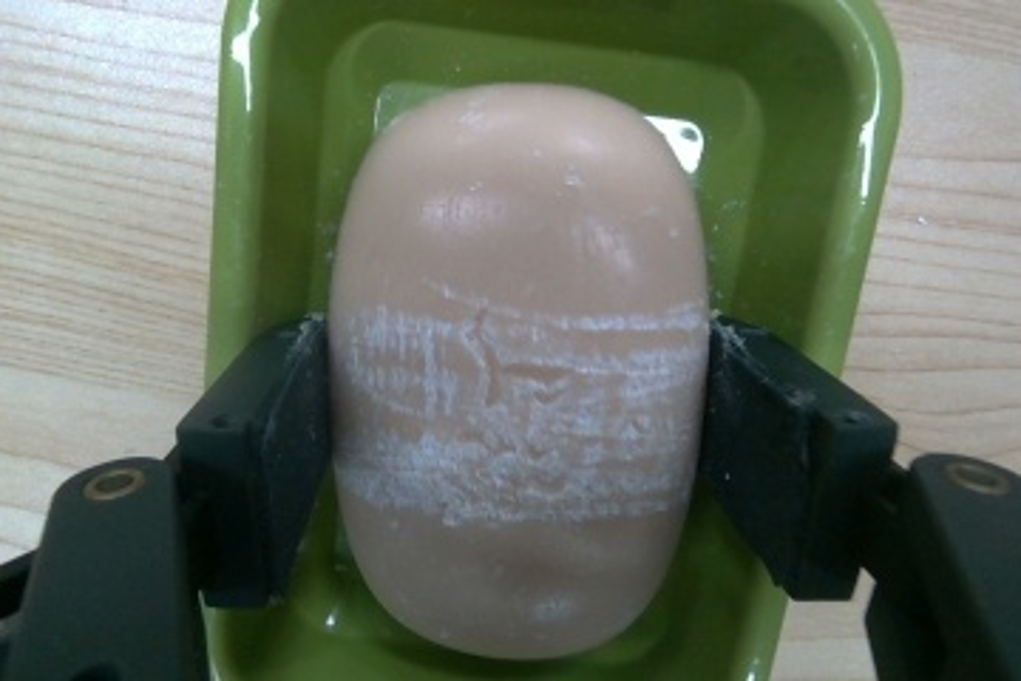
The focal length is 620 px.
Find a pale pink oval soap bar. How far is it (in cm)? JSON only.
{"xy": [517, 322], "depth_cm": 7.6}
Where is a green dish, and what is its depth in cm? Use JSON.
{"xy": [764, 78], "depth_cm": 8.9}
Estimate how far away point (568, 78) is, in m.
0.10
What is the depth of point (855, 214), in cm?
9.1
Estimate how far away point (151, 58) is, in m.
0.12
